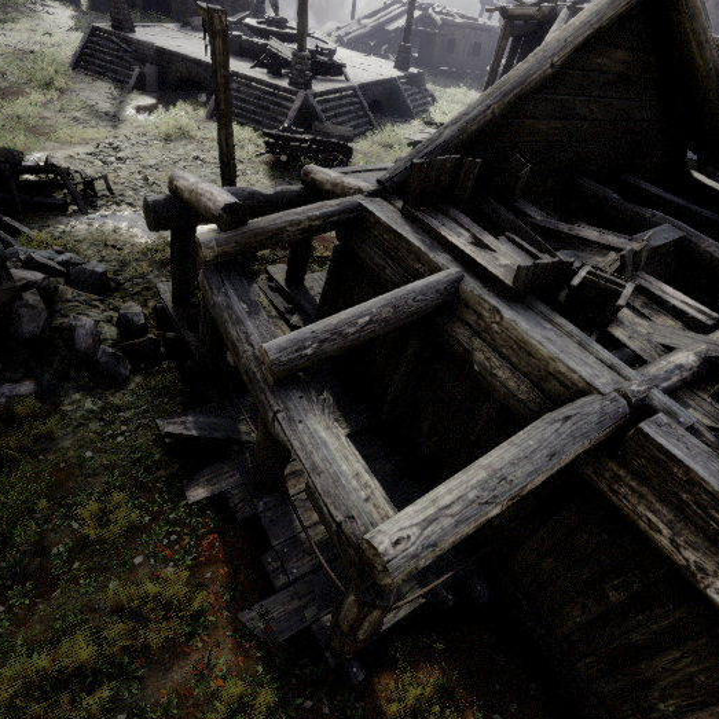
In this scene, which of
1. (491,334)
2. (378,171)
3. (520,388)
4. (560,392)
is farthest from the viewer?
(378,171)

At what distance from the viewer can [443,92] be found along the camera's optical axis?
3071 cm

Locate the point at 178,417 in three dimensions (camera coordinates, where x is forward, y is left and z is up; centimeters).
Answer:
(684, 277, -90)

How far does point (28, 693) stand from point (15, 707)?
0.12 meters

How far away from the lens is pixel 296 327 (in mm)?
8941

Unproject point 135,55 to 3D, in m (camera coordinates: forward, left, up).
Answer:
(21.29, 10.15, 13.79)

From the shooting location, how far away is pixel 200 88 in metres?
22.4

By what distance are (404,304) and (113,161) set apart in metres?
13.8

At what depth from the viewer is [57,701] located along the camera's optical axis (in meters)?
4.04

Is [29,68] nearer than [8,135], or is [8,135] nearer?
[8,135]

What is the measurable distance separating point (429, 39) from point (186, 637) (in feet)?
139

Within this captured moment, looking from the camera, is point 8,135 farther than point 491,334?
Yes

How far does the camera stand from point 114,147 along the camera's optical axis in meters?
15.3

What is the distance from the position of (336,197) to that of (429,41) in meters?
36.3

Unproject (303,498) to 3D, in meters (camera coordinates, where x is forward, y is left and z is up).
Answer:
(6.09, 0.77, -1.95)

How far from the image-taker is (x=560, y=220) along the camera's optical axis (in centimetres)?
728

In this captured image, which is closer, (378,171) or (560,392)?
(560,392)

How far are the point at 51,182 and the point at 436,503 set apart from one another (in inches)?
563

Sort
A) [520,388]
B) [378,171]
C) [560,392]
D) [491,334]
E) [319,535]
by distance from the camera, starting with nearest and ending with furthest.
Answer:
[560,392] < [520,388] < [491,334] < [319,535] < [378,171]

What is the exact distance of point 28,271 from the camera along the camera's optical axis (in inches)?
326

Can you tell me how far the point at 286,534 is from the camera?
224 inches

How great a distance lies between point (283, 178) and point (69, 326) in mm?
10036

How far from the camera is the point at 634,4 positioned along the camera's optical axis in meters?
6.71
